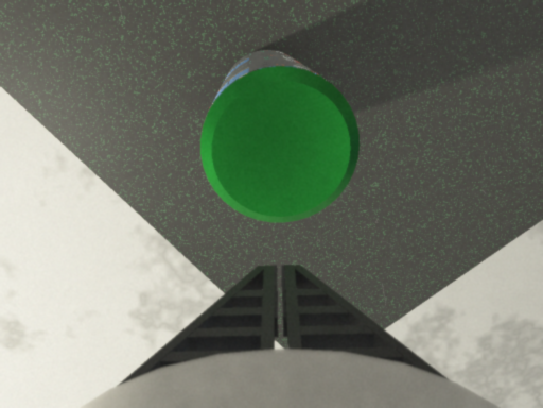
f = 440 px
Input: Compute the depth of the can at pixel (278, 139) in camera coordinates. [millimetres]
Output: 140mm
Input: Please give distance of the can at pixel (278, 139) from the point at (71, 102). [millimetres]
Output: 178mm
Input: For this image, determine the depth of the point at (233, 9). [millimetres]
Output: 248mm
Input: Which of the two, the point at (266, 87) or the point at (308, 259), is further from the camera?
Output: The point at (308, 259)
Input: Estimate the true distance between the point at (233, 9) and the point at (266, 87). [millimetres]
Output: 138mm
